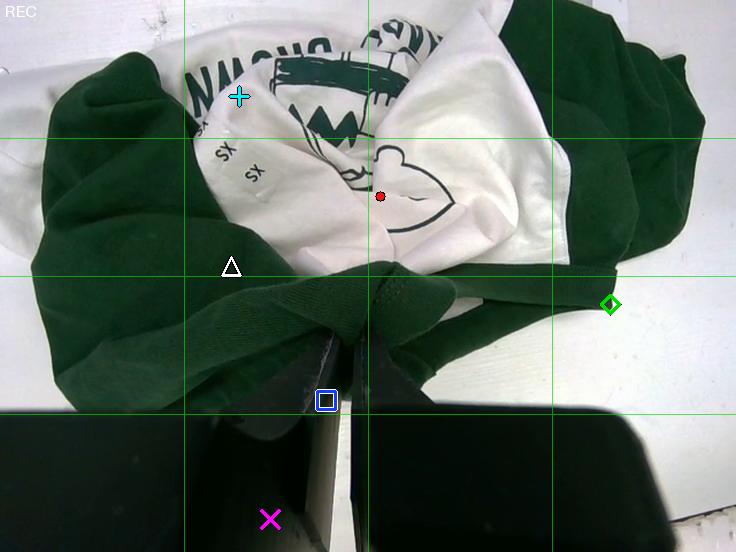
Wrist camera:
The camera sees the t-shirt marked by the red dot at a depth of 0.249 m.
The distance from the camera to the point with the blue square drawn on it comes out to 0.094 m.
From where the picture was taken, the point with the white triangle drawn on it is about 0.223 m away.
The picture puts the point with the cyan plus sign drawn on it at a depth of 0.222 m.
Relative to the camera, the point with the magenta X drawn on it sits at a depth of 0.064 m.
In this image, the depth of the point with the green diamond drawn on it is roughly 0.273 m.
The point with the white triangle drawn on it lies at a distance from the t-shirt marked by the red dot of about 0.088 m.
